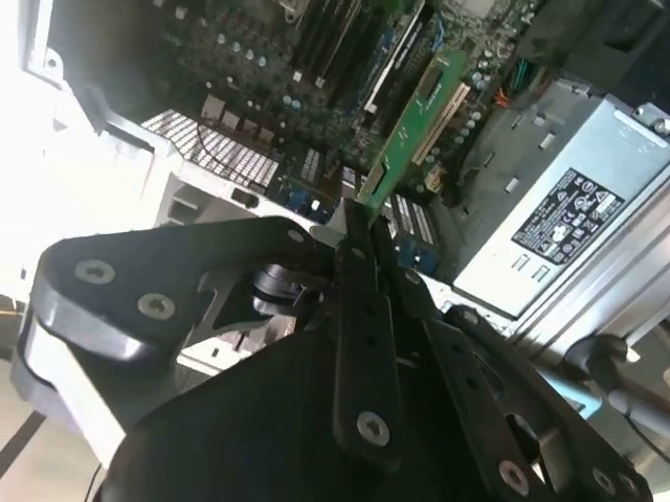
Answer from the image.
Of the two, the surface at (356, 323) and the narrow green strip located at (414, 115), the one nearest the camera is the surface at (356, 323).
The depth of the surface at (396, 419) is 6.9 centimetres.
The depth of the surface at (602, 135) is 26.9 centimetres.
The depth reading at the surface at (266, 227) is 11.2 centimetres.
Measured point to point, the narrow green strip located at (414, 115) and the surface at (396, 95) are 26.1 centimetres apart.
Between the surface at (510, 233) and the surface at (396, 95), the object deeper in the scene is the surface at (396, 95).
